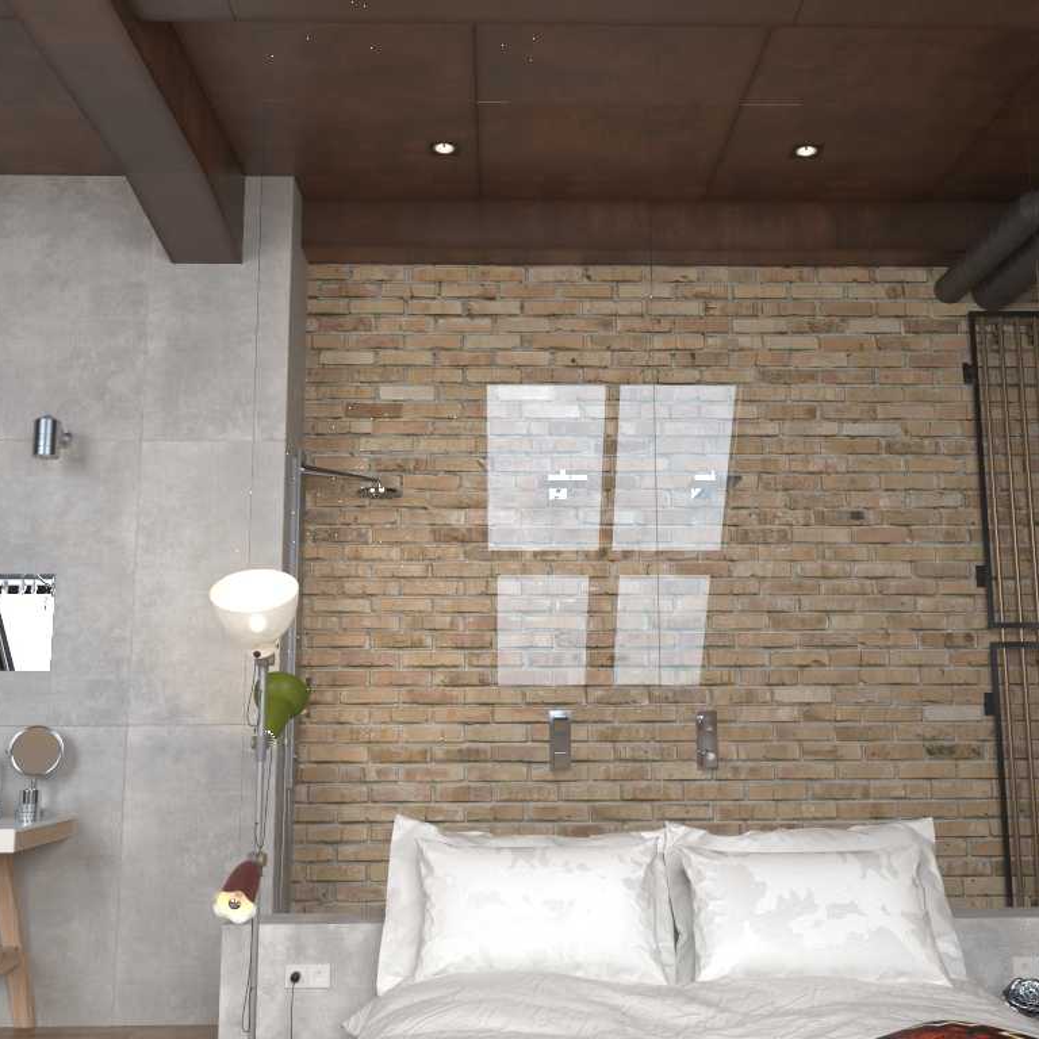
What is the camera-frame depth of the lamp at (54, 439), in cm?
470.9
